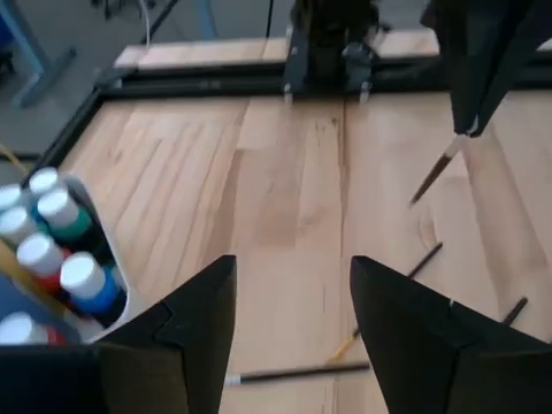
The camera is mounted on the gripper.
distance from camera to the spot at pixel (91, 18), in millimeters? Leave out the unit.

3098

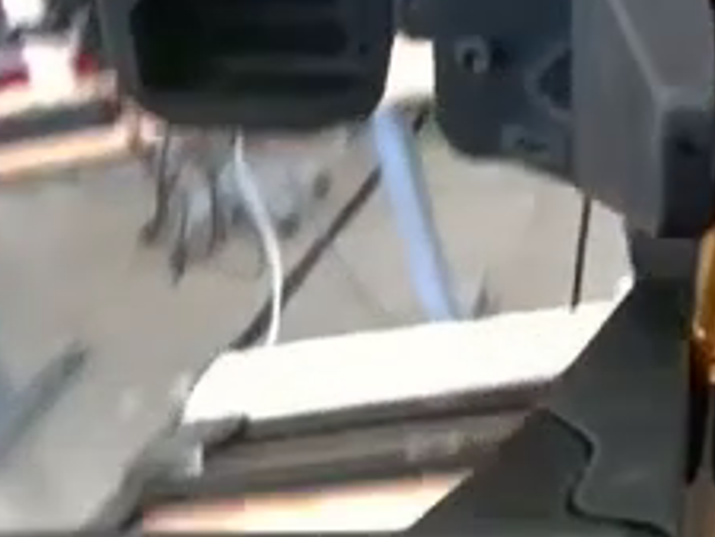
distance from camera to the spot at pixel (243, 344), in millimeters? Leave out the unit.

3052

